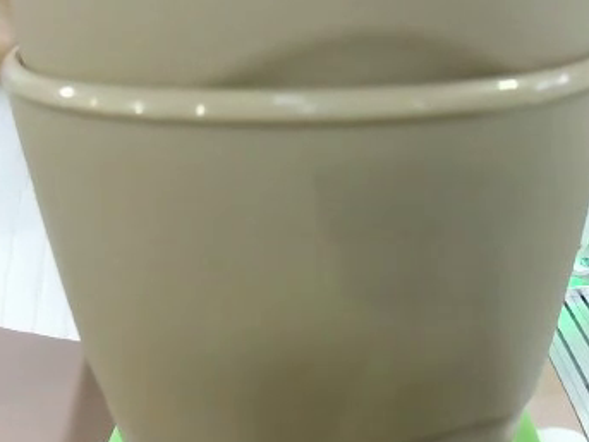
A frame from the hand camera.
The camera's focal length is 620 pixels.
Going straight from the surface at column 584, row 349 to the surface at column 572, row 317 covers 0.068 metres.
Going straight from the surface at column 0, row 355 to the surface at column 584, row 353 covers 0.636 metres.
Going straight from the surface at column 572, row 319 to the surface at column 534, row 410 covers 0.353 metres.
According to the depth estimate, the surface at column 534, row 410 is 0.431 metres from the camera.
